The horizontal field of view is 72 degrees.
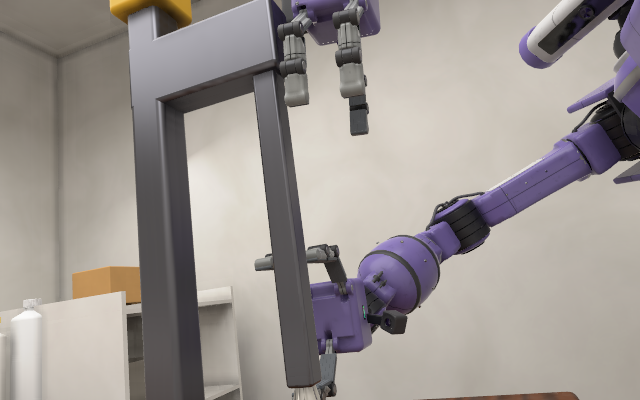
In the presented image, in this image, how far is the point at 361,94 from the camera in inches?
15.77

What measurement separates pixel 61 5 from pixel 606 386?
2.714m

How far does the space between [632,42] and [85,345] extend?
52.55 inches

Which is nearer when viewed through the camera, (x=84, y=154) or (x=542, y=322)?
(x=542, y=322)

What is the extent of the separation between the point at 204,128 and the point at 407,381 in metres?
1.399

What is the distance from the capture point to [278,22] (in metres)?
0.456

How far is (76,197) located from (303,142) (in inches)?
50.80

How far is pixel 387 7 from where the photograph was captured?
185.2 centimetres

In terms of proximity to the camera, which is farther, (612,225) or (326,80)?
(326,80)

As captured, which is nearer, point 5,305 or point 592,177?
point 592,177

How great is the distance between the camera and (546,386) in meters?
1.443

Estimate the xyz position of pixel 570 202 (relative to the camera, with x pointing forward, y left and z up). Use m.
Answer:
(1.501, -0.846, -0.008)

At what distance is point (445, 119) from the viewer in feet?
5.557

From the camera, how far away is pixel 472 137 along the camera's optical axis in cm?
164.8

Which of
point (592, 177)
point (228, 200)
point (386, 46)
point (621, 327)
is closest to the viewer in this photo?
point (621, 327)

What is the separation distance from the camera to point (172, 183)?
467mm

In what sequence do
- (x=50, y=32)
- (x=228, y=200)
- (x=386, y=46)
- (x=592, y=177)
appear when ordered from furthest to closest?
1. (x=50, y=32)
2. (x=228, y=200)
3. (x=386, y=46)
4. (x=592, y=177)

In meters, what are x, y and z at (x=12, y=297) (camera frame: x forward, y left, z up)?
(2.030, 1.405, -0.445)

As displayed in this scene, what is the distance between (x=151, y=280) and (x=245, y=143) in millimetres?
1596

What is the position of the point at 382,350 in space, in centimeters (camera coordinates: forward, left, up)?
(164.5, -23.1, -55.7)

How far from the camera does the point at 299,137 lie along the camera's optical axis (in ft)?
6.248

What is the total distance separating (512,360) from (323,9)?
1.421m

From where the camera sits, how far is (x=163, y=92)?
477 mm
